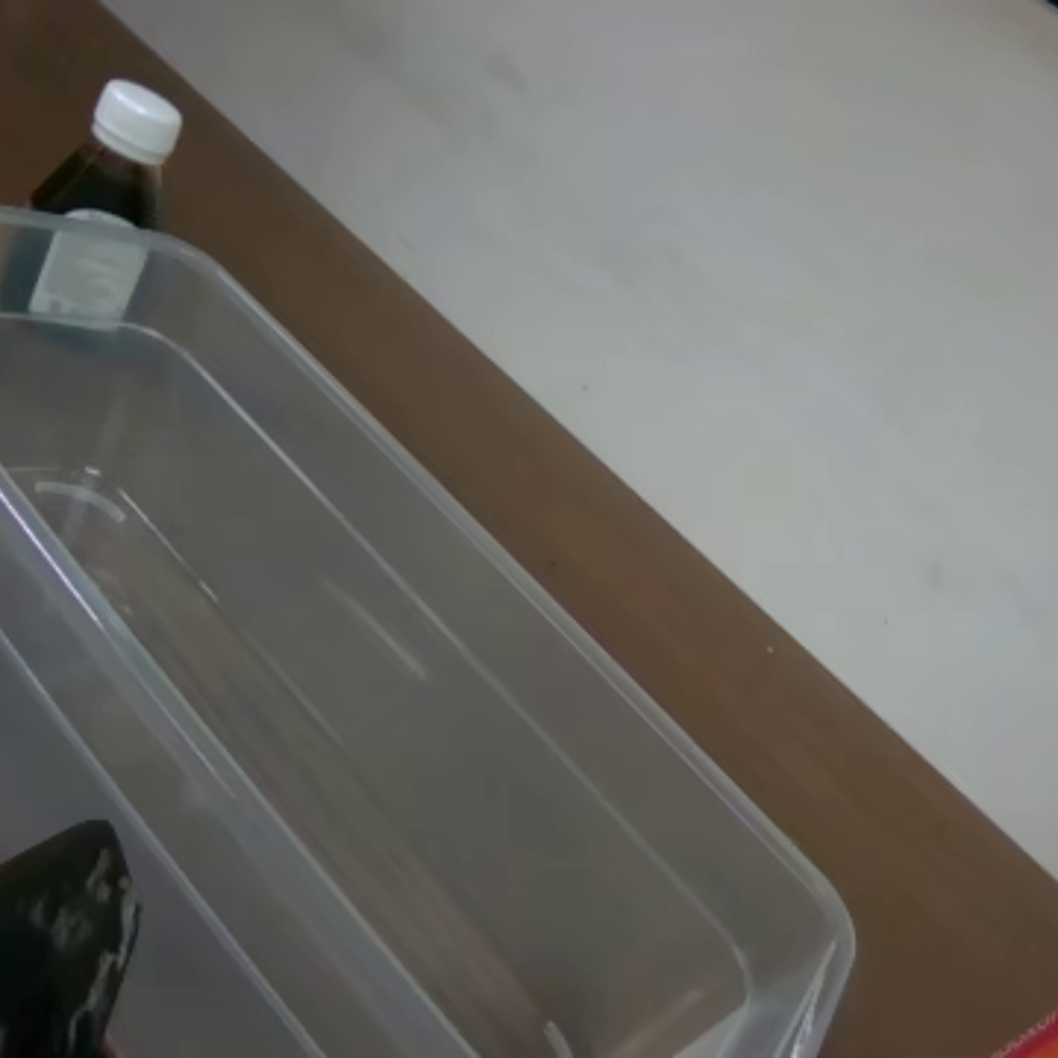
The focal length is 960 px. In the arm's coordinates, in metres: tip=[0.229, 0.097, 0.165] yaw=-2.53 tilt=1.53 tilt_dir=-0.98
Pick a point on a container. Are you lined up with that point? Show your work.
Container: pixel (195, 633)
Spot straight below the gripper: below the picture
Error right in the picture ~ -0.059 m
Error up in the picture ~ 0.211 m
Picture right, in the arm's axes = (cos(yaw), sin(yaw)) = (cos(-2.53), sin(-2.53)) = (-0.819, -0.574)
Picture up, in the arm's axes = (-sin(yaw), cos(yaw)) = (0.574, -0.819)
Move = error right * picture right + error up * picture up = -0.059 * (-0.819, -0.574) + 0.211 * (0.574, -0.819) = (0.169, -0.139) m
Target = tip + move = (0.229, 0.097) + (0.169, -0.139) = (0.398, -0.042) m
Distance to move = sqrt(0.169**2 + (-0.139)**2) = 0.219 m
Lined up (within 0.02 m)? 0.219 >= 0.02, so no
